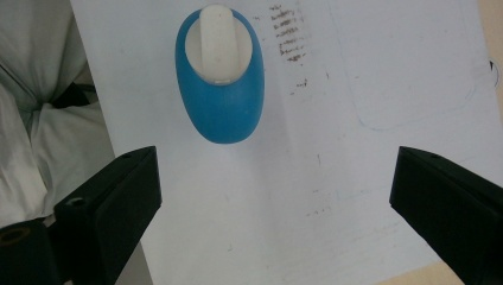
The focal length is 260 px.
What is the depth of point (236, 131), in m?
0.163
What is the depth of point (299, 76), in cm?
32.0
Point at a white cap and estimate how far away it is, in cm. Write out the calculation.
Position in the image: (218, 46)
Endpoints: (195, 20), (242, 74)
Size in pixels = sqrt((242 - 195)^2 + (74 - 20)^2) = 72 px
True size ≈ 3.3 cm
Distance from the camera = focal length * true size / size in pixels = 260 * 3.3 / 72 = 11.9 cm
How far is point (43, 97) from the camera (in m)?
0.466
